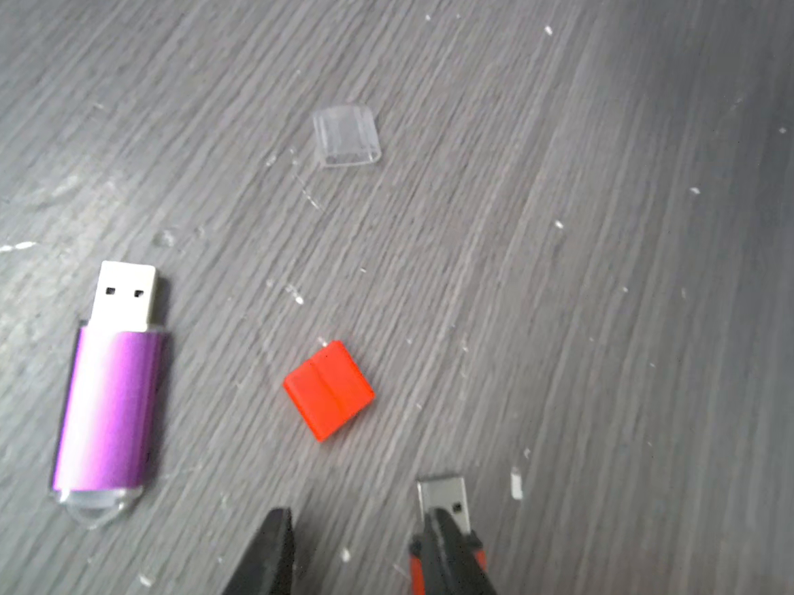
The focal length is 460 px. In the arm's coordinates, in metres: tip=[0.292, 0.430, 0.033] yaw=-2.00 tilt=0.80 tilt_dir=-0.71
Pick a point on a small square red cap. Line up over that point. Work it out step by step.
Small square red cap: pixel (328, 388)
Where the gripper would land: (353, 515)
Gap right in the picture ≈ -0.009 m
Gap up in the picture ≈ 0.027 m
Picture right, in the arm's axes = (cos(yaw), sin(yaw)) = (cos(-2.00), sin(-2.00)) = (-0.416, -0.909)
Picture up, in the arm's axes = (-sin(yaw), cos(yaw)) = (0.909, -0.416)
Move = gap right * picture right + gap up * picture up = -0.009 * (-0.416, -0.909) + 0.027 * (0.909, -0.416) = (0.028, -0.003) m
New position = tip + move = (0.292, 0.430) + (0.028, -0.003) = (0.320, 0.427) m
Length of the move = sqrt(0.028^2 + (-0.003)^2) = 0.028 m
Lined up before the move (within 0.02 m)? 0.028 >= 0.02, so no
